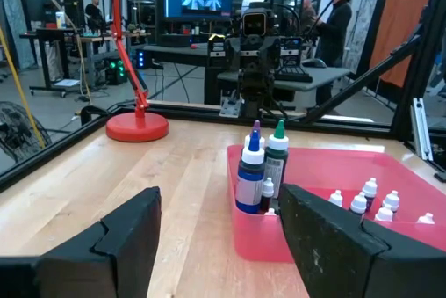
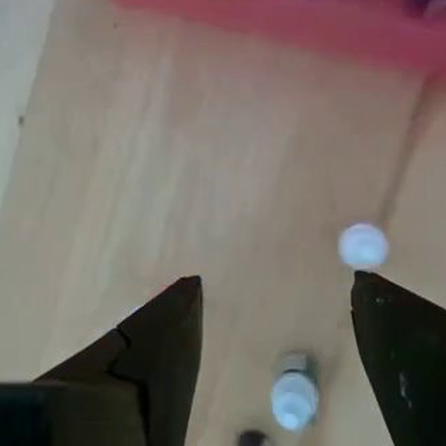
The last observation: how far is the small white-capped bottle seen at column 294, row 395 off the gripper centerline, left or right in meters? Should be 0.016 meters to the right.
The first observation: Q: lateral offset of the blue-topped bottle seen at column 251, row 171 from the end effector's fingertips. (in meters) Roughly 0.065 meters to the right.
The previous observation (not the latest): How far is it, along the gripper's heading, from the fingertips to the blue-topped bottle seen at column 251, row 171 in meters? It's 0.232 meters.
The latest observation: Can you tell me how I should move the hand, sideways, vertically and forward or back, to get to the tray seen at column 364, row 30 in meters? Estimate: 0.048 meters to the right, 0.064 meters up and 0.113 meters forward.
